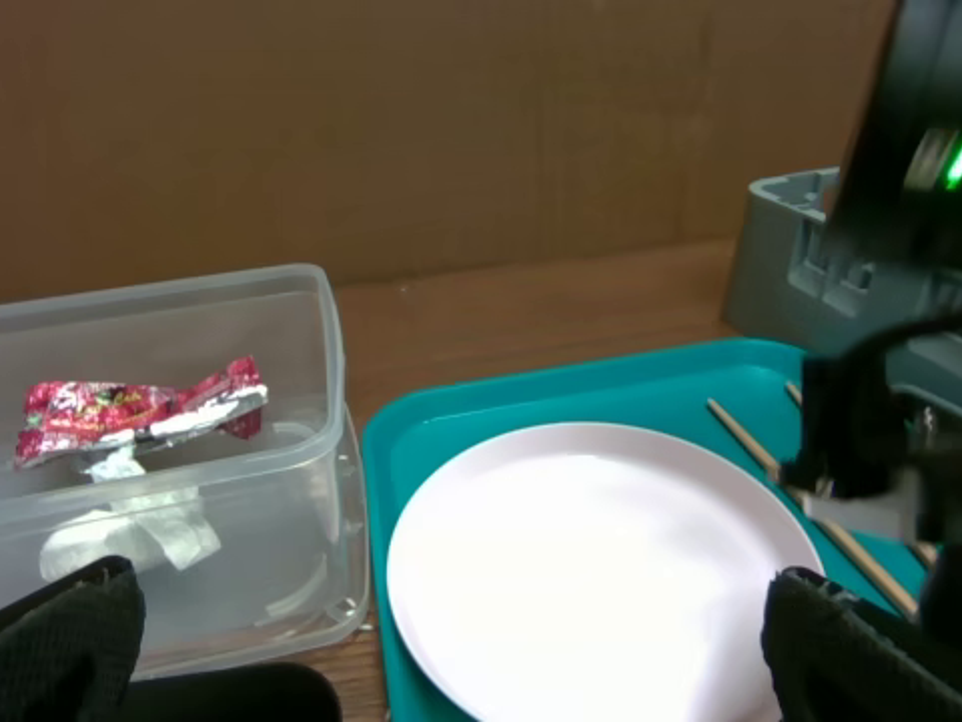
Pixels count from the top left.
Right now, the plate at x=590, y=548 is twenty-three centimetres from the gripper tips.
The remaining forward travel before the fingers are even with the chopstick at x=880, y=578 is fourteen centimetres.
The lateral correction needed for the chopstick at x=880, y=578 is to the right.
